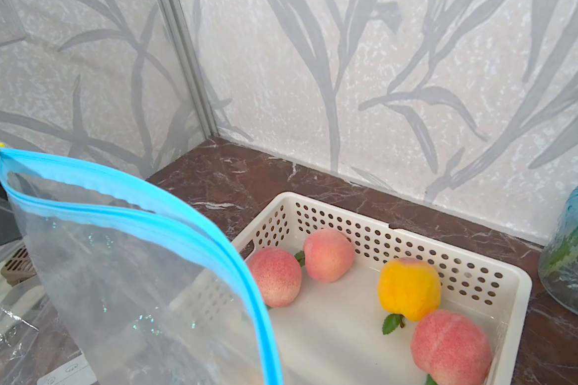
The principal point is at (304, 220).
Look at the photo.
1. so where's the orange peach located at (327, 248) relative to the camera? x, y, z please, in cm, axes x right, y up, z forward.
(4.0, -3.2, 45.5)
